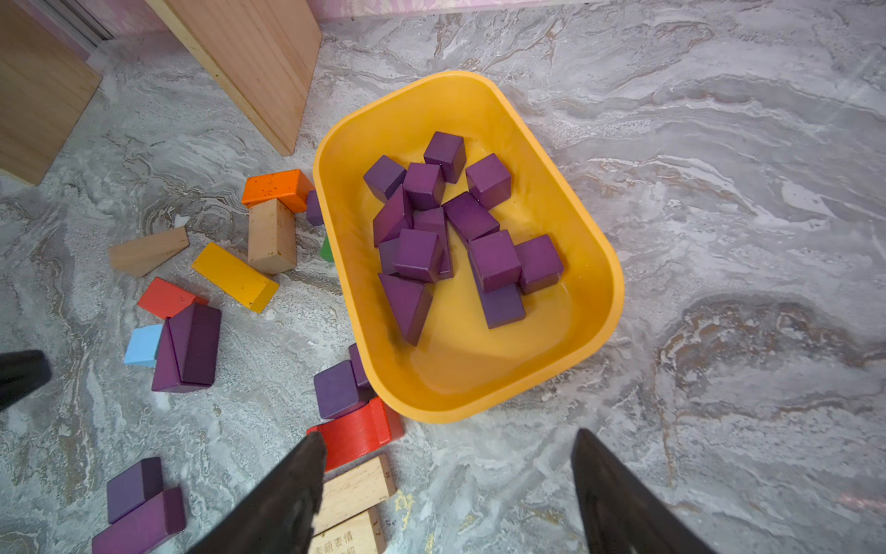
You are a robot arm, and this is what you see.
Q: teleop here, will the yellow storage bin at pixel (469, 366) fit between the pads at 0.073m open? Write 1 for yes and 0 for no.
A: 0
